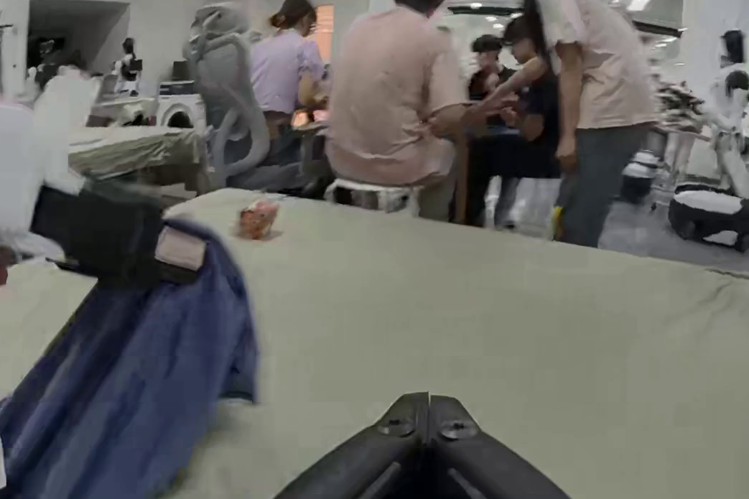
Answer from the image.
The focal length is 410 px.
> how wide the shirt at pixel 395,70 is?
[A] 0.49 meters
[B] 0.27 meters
A
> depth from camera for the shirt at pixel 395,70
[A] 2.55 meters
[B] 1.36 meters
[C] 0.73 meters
B
